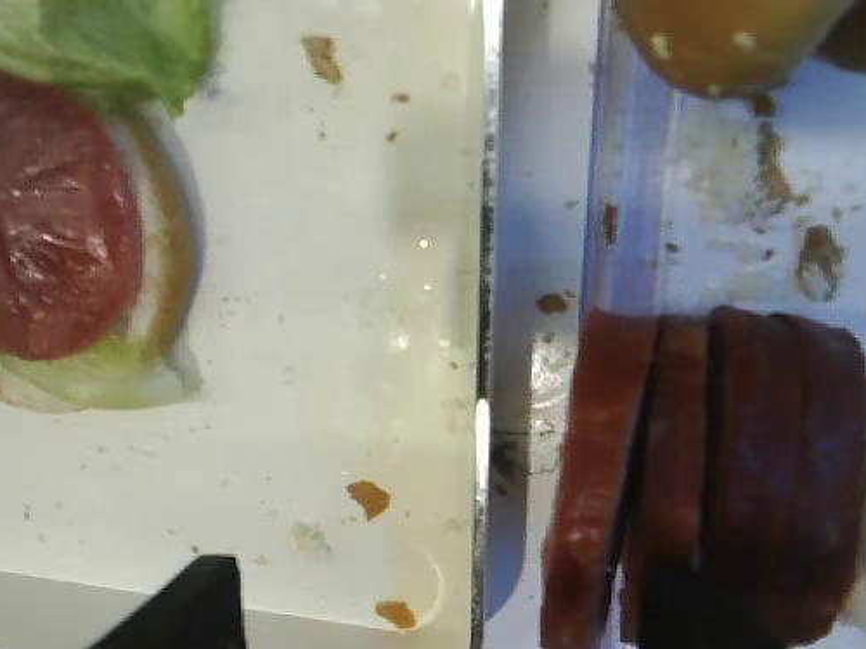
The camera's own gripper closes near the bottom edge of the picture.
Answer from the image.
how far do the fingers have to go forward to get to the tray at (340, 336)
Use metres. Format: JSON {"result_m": 0.094}
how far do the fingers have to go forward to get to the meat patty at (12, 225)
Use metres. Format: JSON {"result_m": 0.083}
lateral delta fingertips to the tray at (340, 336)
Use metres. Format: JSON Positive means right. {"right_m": -0.024}
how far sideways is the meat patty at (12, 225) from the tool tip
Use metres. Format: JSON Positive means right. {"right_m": -0.090}
